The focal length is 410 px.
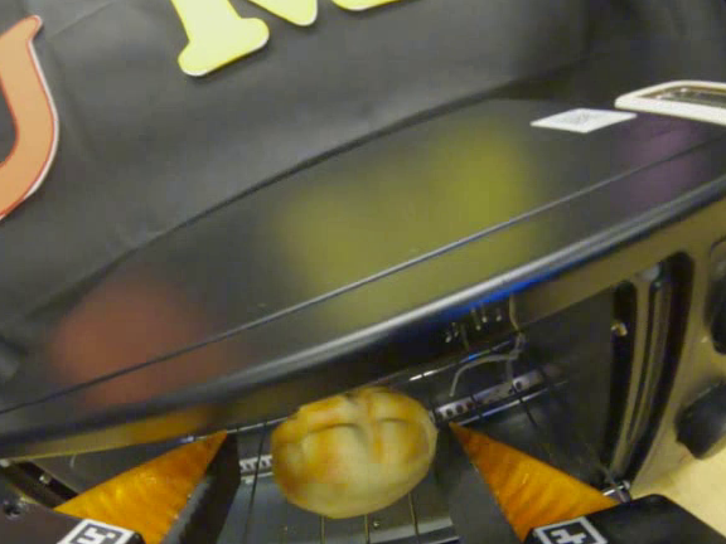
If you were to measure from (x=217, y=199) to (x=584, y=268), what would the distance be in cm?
41.3

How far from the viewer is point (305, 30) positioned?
383 millimetres

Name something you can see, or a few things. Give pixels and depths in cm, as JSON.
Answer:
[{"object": "golden bread roll", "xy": [352, 451], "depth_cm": 11.3}, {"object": "open toaster oven", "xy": [405, 248], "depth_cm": 10.2}]

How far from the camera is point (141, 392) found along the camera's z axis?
0.287 ft

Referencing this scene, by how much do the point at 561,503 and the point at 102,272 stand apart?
51.5 centimetres

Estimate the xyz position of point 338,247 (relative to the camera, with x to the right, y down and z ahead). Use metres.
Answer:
(-0.007, -0.008, 0.121)

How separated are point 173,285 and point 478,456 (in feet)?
0.452

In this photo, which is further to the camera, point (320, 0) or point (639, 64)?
point (639, 64)

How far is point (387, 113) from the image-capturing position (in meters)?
0.413

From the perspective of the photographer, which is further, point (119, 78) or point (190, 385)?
point (119, 78)

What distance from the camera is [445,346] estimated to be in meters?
0.078

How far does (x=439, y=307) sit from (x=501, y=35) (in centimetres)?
48.3

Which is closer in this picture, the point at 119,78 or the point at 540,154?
the point at 540,154

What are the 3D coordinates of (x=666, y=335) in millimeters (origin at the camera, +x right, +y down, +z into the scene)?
(85, 19, 90)

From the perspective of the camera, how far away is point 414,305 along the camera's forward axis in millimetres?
78

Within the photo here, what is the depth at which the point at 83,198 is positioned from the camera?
40.5cm

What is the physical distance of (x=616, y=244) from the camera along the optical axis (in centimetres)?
7.1

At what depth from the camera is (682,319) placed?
3.27 inches
